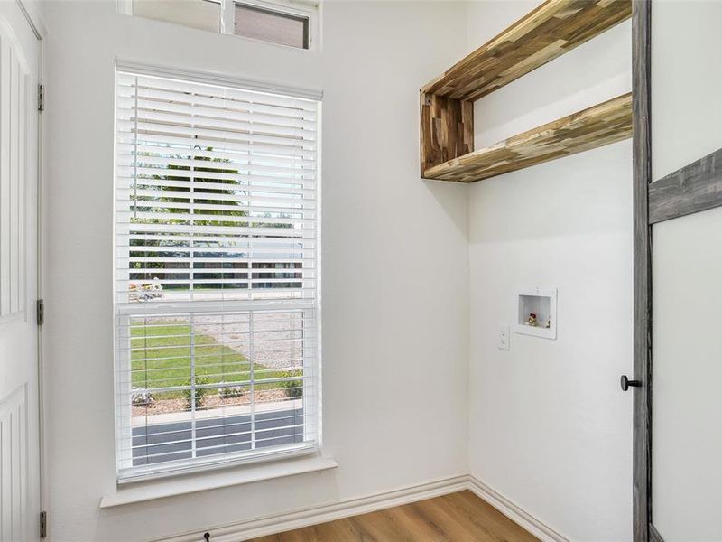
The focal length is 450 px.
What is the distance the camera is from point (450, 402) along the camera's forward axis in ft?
8.06

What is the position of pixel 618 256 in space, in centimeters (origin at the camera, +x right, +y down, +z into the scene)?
(95, -5, 170)

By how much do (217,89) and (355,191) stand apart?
766mm

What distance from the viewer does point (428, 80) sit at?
2.40 meters

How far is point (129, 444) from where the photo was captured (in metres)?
1.89

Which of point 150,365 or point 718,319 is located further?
point 150,365

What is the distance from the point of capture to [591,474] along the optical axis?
5.97 ft

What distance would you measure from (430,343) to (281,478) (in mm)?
984

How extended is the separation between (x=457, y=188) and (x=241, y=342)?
1.37 meters

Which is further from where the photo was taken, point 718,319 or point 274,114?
point 274,114

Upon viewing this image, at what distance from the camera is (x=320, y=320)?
2177 millimetres

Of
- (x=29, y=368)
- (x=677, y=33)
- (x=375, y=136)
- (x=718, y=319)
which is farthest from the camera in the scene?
(x=375, y=136)

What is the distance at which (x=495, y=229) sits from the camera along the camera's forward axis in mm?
2309

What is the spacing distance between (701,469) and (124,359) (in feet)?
6.26

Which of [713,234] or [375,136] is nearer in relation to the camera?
[713,234]

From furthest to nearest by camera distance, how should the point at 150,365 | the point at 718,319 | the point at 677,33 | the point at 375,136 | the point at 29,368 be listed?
the point at 375,136 > the point at 150,365 > the point at 29,368 > the point at 677,33 > the point at 718,319

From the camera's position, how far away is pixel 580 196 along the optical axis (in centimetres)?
185

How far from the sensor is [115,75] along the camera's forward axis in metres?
1.82

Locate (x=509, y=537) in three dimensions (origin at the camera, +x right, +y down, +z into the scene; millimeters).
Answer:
(660, 1184, 2045)

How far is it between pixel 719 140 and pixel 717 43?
0.51 ft

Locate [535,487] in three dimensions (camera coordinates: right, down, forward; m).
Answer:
(0.79, 0.98, 2.08)

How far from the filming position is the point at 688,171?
34.2 inches

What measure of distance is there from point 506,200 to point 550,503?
4.52 feet
